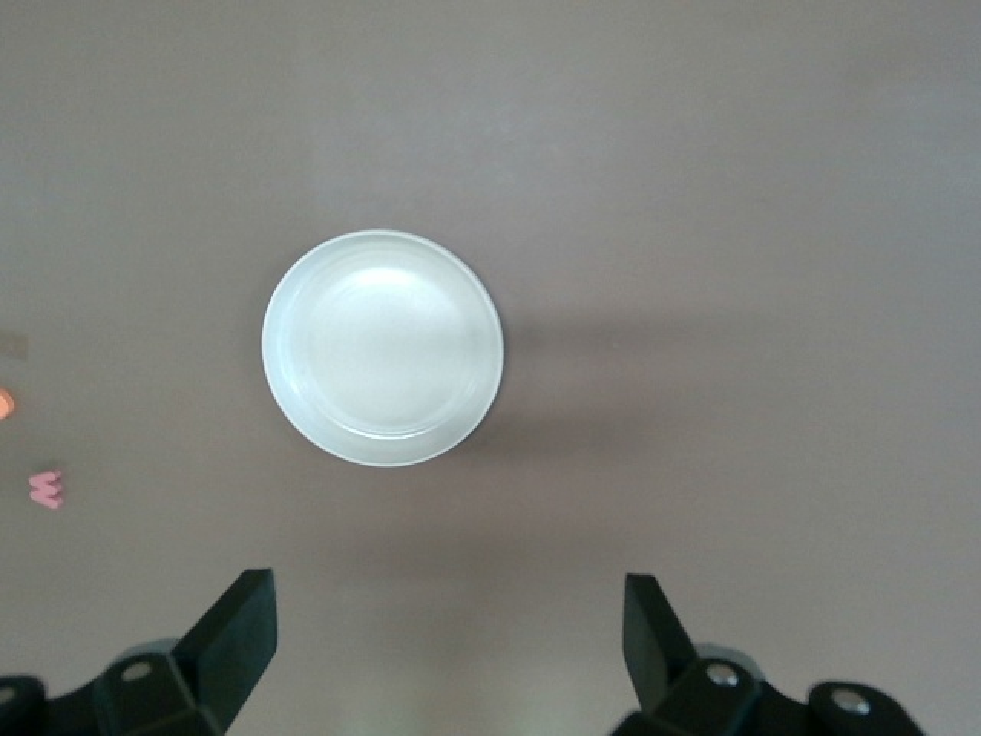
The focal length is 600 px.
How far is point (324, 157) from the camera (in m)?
0.47
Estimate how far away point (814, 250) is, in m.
0.48
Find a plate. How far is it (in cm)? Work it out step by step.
Position in the image: (383, 338)
Endpoints: (262, 348), (503, 348)
Apparent size = 503 - 262 = 241 px
Physical size ≈ 19.8 cm
Distance = focal length × physical size / apparent size = 600 × 19.8 / 241 = 49.3 cm
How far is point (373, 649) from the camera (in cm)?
57.5
